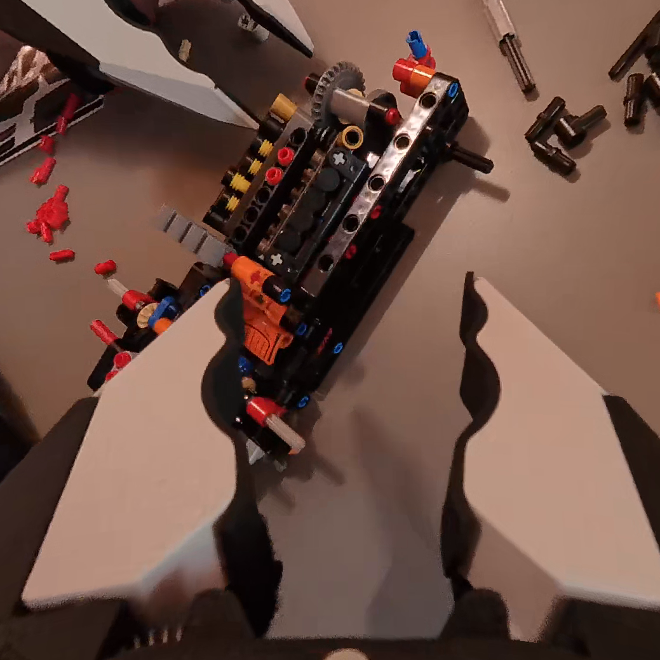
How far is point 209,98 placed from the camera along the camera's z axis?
21.2 cm

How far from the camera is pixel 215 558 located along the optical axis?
70 millimetres

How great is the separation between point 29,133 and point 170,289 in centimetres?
19.7

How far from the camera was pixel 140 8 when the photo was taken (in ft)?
0.839

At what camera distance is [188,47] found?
0.273 m

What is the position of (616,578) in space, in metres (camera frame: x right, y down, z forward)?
(0.035, 0.031, 0.061)

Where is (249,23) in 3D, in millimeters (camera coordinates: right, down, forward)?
(-37, -147, 247)

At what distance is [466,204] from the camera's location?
182mm

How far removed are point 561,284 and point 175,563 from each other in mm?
141

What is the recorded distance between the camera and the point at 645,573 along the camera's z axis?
0.062m

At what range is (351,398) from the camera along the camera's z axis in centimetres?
18.9

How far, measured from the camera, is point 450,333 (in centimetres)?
17.6

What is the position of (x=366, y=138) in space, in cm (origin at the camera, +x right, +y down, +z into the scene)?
(1.4, -6.9, 18.5)

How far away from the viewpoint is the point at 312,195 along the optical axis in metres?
0.175
